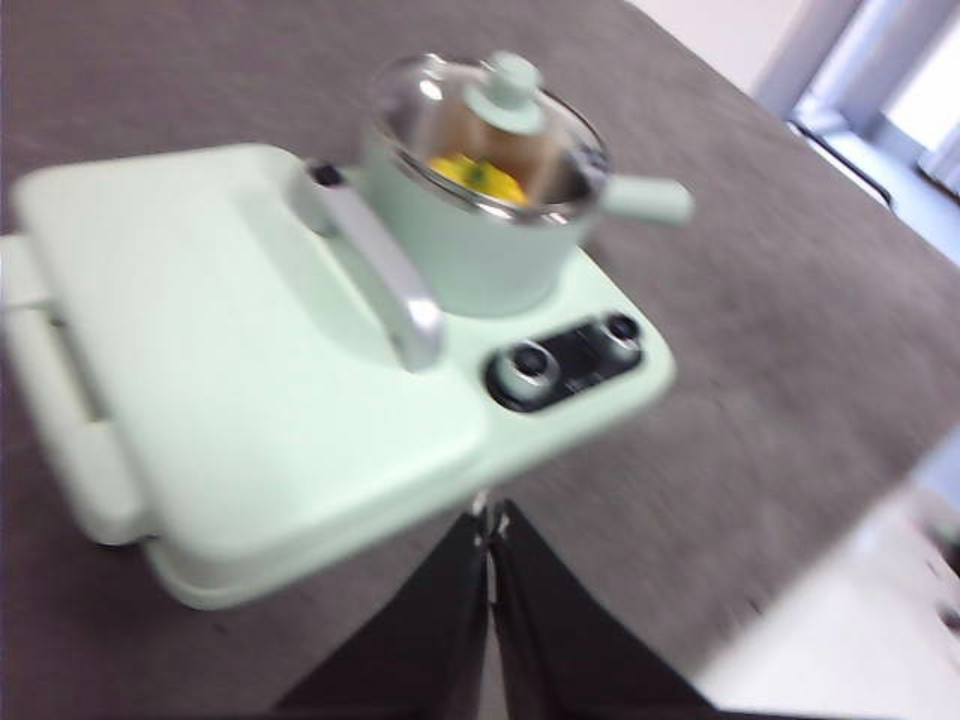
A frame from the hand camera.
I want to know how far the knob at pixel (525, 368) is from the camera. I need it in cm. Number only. 41.3
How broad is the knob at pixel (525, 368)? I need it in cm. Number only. 3.6
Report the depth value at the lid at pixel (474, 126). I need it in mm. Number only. 423
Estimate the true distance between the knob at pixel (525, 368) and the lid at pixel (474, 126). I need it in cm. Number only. 15.3
